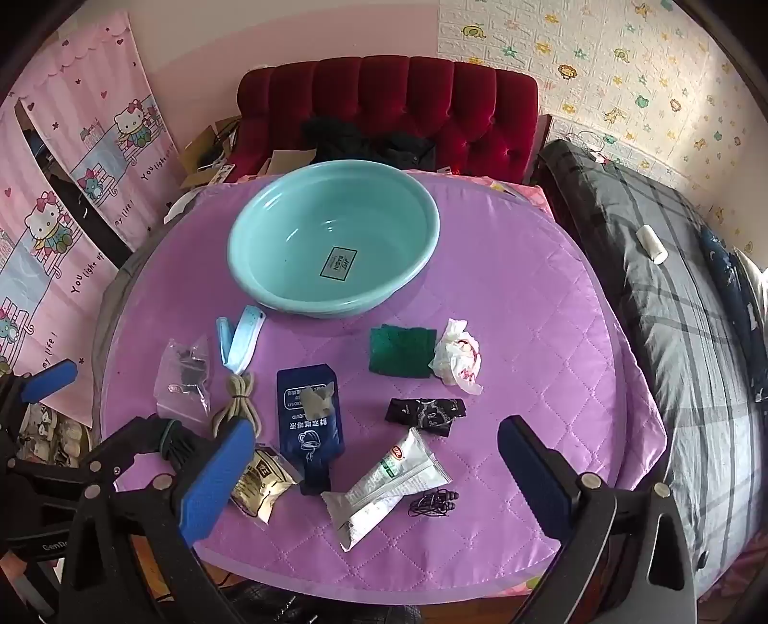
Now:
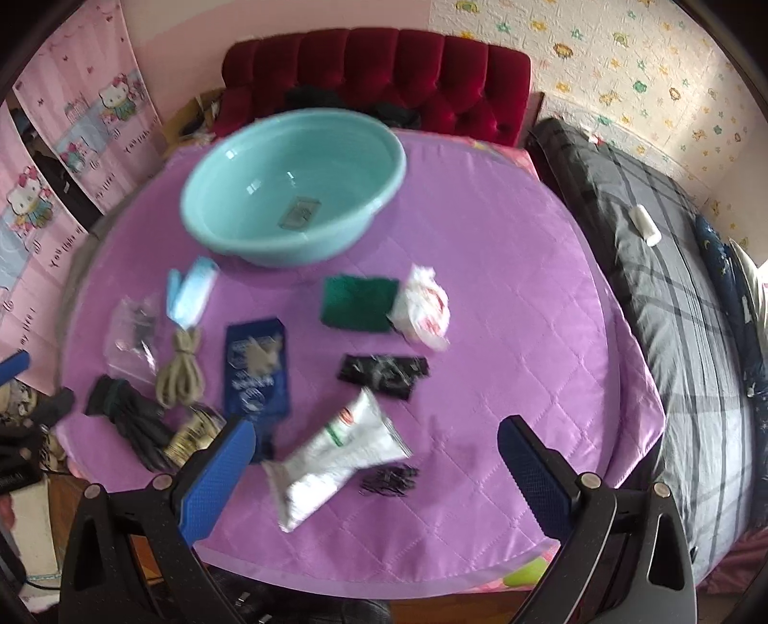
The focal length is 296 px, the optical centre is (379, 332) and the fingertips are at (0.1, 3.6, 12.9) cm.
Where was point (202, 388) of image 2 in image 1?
[259, 428]
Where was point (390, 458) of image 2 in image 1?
[434, 485]
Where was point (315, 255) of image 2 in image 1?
[361, 309]
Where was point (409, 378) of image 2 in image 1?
[449, 418]
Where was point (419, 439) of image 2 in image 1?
[458, 469]
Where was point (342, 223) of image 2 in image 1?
[389, 288]
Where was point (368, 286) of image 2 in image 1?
[409, 337]
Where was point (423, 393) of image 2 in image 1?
[460, 429]
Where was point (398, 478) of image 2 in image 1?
[441, 501]
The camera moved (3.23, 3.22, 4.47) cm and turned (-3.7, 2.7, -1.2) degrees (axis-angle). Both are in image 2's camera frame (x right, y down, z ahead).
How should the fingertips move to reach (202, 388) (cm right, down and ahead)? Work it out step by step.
Same point in image 1: (259, 428)
Lens distortion: too large to triangulate
Depth by eye ≈ 26.8 cm
Right of the camera ≈ -18.7 cm
Down from the camera ≈ 5.8 cm
Offset = (right, down, depth) - fingertips = (-18.7, 5.8, 26.8) - (0.1, 3.6, 12.9) = (-18.8, 2.2, 13.9) cm
If I closed now, would that point be between the fingertips? no
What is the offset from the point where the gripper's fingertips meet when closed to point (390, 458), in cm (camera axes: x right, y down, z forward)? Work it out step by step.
Same point in image 1: (434, 485)
Lens distortion: too large to triangulate
Depth by eye ≈ 23.9 cm
Right of the camera ≈ 0.9 cm
Down from the camera ≈ 10.8 cm
Offset = (right, down, depth) - fingertips = (0.9, 10.8, 23.9) - (0.1, 3.6, 12.9) = (0.8, 7.2, 11.0) cm
If I closed now, would that point be between the fingertips? no
